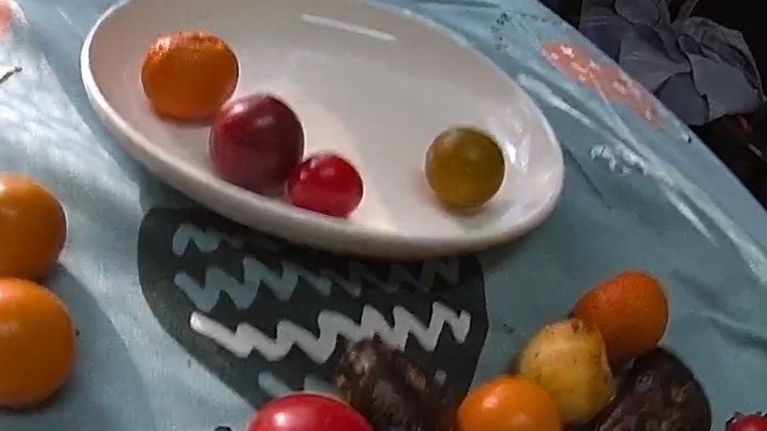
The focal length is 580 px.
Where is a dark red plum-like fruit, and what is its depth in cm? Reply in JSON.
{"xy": [257, 143], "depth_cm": 22.1}
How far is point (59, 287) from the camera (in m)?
0.20
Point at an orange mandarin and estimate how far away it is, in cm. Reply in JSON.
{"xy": [189, 75], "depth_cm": 24.3}
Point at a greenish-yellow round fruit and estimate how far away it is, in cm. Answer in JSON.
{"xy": [464, 168], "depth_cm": 24.8}
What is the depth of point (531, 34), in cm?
49.5
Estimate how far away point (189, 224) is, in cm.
21.6
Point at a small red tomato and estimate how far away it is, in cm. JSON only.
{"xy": [324, 185], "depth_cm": 22.1}
